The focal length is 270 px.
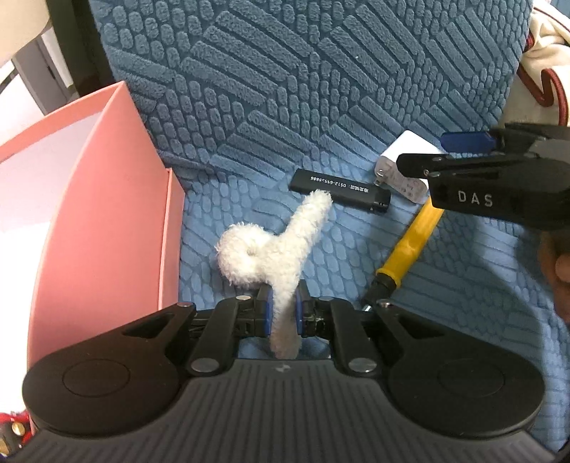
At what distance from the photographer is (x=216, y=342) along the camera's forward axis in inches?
2.77

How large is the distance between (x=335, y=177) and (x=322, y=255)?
0.229 ft

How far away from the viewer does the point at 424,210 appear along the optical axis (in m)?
0.198

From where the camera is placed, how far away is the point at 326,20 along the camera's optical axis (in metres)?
0.140

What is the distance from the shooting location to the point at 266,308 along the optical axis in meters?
0.106

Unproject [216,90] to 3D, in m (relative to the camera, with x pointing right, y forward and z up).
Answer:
(-0.048, 0.164, 0.093)

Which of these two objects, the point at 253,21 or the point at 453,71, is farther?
the point at 453,71

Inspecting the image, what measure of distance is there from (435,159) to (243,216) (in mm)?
145

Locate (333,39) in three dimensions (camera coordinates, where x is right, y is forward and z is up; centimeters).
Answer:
(3.3, 15.3, 13.0)

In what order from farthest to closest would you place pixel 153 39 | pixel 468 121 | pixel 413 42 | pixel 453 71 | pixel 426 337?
pixel 468 121
pixel 453 71
pixel 413 42
pixel 153 39
pixel 426 337

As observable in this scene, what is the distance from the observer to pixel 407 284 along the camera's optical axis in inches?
6.83

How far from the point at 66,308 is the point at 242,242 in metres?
0.098

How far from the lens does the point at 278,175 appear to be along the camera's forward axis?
0.224 m

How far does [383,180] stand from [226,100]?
5.63 inches

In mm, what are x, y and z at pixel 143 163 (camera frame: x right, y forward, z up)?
(-93, 155, 41)

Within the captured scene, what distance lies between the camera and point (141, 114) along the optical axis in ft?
0.509

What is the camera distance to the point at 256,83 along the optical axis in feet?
0.548

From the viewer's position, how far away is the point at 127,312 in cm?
11.3

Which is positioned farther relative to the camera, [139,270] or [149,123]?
[149,123]

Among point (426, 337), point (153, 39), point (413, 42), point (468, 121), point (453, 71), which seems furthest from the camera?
point (468, 121)

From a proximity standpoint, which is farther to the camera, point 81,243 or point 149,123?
point 149,123

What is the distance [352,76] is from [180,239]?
0.181m

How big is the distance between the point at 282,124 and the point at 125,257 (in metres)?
0.148
